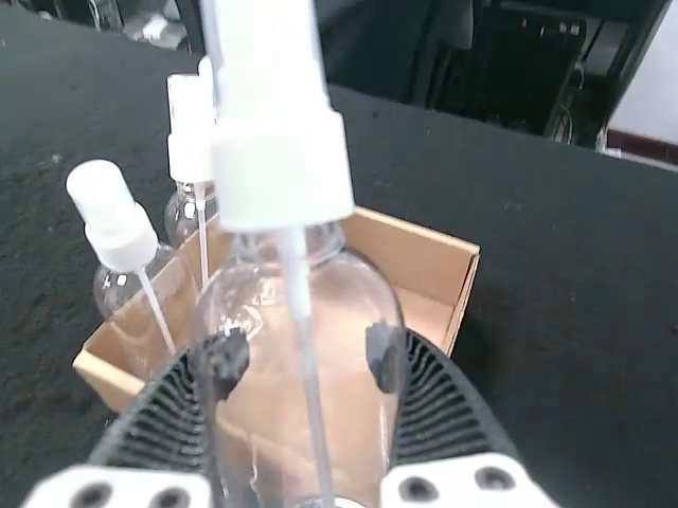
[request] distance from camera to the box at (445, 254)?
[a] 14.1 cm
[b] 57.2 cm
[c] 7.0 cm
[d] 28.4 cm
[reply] [d] 28.4 cm
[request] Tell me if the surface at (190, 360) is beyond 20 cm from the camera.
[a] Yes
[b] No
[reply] [b] No
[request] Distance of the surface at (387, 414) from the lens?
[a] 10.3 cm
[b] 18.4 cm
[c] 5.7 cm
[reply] [a] 10.3 cm
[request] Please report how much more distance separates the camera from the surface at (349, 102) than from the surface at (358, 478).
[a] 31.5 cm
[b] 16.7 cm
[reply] [a] 31.5 cm
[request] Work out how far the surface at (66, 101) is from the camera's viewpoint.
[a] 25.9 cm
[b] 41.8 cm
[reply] [b] 41.8 cm
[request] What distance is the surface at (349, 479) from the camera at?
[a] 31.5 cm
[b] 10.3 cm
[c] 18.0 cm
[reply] [b] 10.3 cm
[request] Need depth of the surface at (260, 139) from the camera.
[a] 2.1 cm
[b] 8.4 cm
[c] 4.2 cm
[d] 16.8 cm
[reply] [b] 8.4 cm
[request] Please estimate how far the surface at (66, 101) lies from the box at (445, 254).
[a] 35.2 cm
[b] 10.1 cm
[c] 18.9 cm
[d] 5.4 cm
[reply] [a] 35.2 cm
